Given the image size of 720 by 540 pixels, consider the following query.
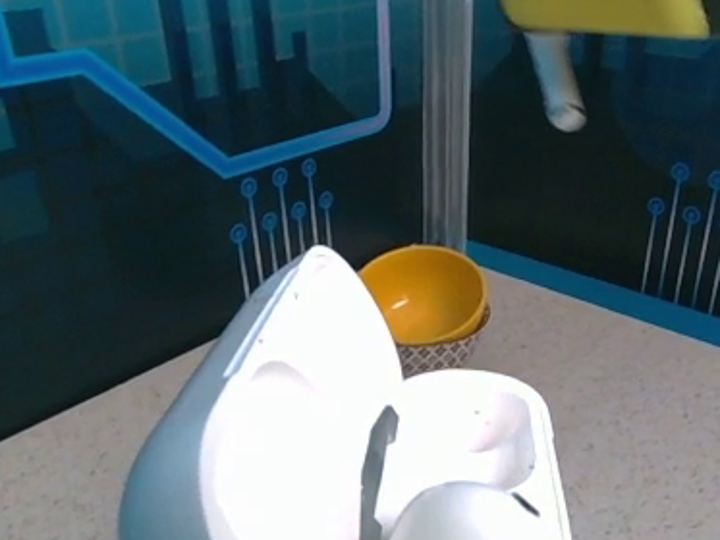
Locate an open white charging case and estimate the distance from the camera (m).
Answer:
(261, 496), 0.056 m

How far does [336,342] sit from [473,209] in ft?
2.710

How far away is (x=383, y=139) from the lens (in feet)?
2.679

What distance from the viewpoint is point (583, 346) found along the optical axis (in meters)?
0.660

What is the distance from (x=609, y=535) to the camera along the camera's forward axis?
1.488 ft

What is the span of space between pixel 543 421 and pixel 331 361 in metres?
0.028

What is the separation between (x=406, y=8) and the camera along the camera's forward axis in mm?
788

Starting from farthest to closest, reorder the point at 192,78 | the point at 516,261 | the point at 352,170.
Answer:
the point at 516,261
the point at 352,170
the point at 192,78

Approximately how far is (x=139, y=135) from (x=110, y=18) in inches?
3.42

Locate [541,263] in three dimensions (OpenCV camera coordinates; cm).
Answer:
(20.7, -0.7, 84.1)

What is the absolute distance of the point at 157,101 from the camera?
0.619 metres

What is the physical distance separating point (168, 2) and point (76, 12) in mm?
74

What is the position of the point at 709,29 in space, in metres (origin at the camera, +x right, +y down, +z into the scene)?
(0.052, -0.036, 0.109)

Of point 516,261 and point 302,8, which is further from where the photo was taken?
point 516,261

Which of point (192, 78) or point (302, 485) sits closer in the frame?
point (302, 485)

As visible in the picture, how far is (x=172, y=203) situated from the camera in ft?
2.138

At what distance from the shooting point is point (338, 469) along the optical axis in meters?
0.069

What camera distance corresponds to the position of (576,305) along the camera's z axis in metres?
0.729
